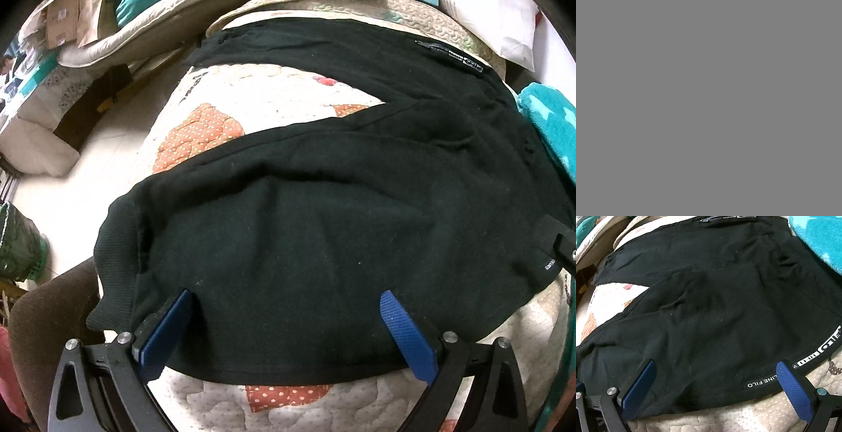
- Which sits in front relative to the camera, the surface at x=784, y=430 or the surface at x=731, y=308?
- The surface at x=784, y=430
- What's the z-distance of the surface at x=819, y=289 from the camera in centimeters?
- 15.8cm
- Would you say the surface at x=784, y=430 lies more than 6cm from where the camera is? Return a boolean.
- True
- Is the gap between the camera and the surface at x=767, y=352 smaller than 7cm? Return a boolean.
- False
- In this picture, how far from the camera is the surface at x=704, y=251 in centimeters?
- 25.4cm
